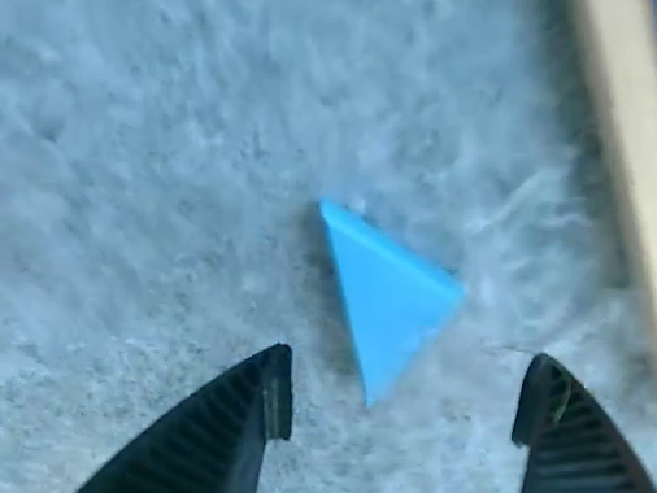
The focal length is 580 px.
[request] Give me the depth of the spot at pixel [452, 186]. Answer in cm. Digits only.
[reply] 11.7
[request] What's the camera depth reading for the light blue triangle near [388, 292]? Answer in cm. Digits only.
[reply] 11.5
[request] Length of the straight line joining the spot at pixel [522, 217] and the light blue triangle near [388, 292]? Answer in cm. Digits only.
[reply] 3.2
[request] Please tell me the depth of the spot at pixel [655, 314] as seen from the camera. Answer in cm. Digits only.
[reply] 11.8
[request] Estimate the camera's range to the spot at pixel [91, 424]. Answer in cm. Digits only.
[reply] 14.2
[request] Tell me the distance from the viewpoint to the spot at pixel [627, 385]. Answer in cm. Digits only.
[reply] 13.4
